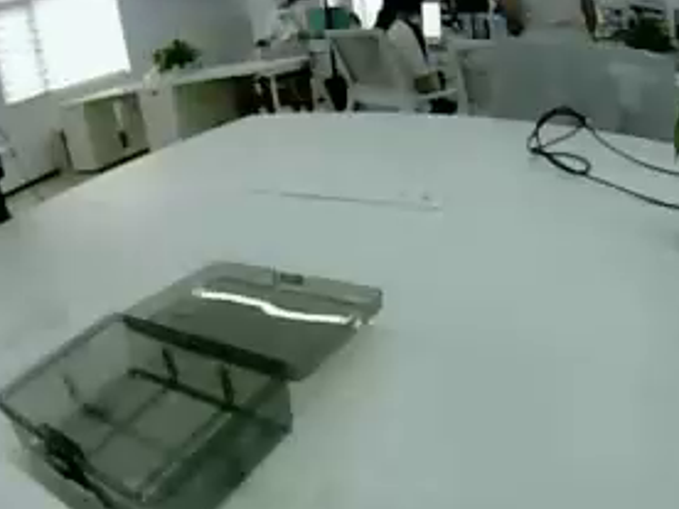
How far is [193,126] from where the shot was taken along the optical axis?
394.4 cm

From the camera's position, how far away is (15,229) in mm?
774

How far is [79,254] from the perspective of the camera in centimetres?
60.9

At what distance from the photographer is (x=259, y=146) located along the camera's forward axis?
41.19 inches

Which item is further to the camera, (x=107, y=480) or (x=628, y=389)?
(x=628, y=389)

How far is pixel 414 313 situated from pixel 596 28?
2.278 m

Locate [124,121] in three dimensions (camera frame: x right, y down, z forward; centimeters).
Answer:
(-203.5, -135.2, 465.5)

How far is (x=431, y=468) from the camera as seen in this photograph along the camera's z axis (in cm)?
26.2

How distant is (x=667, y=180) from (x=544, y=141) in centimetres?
26.0

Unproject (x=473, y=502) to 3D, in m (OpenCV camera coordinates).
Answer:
(0.071, 0.123, 0.238)

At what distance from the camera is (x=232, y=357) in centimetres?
30.9

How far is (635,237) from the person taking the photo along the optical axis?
0.515 metres

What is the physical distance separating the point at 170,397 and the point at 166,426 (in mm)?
31

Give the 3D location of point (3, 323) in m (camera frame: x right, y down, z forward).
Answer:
(-0.349, 0.061, 0.460)

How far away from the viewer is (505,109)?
1155mm

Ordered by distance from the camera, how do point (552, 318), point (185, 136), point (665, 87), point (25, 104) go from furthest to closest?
point (25, 104)
point (185, 136)
point (665, 87)
point (552, 318)

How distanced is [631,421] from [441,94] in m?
2.157

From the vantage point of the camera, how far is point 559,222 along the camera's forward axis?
0.561 meters

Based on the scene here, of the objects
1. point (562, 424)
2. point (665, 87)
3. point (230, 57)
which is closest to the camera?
point (562, 424)

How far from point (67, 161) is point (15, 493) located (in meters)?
5.353

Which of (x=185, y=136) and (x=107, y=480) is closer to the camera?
(x=107, y=480)

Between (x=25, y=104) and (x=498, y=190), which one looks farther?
(x=25, y=104)

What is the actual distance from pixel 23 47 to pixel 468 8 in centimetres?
506.9
